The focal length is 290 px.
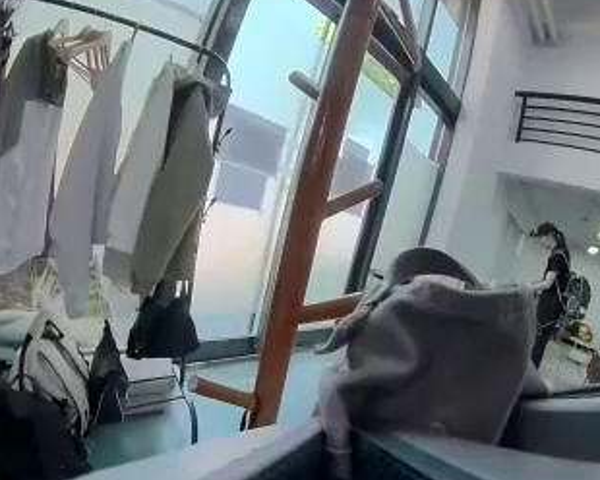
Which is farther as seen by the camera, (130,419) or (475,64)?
(475,64)

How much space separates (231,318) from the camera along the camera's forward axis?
5.769ft

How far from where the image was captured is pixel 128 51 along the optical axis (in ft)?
2.361

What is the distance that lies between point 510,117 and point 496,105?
581 millimetres

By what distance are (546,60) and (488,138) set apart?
81.07 inches

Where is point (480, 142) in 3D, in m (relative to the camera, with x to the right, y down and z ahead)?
(1.896, -1.104, 2.749)

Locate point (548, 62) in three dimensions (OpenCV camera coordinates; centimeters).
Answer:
(344.4, -271.8, 308.0)

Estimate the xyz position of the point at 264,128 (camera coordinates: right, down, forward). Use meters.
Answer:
(-0.203, -0.619, 1.608)

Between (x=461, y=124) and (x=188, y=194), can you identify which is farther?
(x=461, y=124)

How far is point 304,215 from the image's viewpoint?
26.3 centimetres

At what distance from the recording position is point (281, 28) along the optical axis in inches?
60.11

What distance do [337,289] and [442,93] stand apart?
209.9cm

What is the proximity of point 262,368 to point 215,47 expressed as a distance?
5.002 ft

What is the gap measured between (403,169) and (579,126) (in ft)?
9.221

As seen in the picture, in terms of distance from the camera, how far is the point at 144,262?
77.2cm

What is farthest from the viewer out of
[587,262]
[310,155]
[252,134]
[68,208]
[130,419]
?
[587,262]

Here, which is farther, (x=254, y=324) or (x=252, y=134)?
(x=254, y=324)

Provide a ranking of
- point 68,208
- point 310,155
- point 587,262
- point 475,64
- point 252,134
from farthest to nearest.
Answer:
point 587,262
point 475,64
point 252,134
point 68,208
point 310,155

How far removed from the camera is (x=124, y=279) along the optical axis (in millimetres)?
776

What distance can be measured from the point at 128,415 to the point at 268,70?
1.844 metres

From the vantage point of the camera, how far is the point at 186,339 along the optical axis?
3.495 feet

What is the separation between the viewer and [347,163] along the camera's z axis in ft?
6.703

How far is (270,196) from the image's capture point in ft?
5.683
